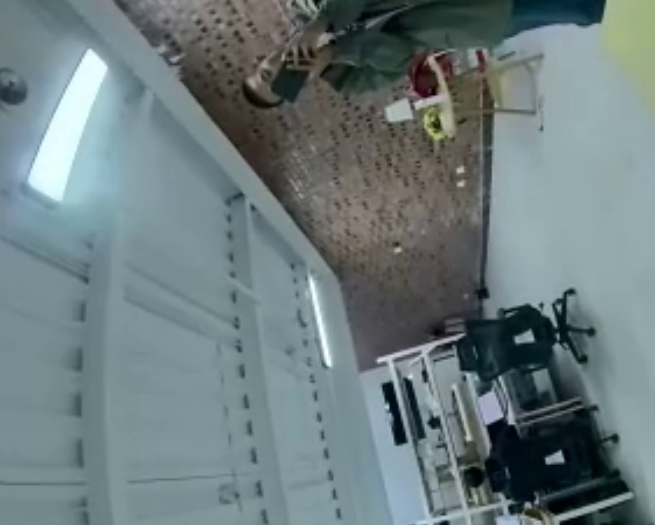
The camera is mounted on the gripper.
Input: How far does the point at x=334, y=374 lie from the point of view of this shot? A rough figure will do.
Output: 432 centimeters
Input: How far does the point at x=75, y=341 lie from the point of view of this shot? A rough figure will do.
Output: 159 centimeters
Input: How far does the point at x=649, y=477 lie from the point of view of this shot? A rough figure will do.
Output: 146 centimeters
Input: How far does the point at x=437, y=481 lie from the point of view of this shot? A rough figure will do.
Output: 317 centimeters
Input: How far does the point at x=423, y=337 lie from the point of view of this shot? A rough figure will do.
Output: 742 centimeters
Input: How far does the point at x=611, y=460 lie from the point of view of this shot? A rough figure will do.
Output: 197 centimeters
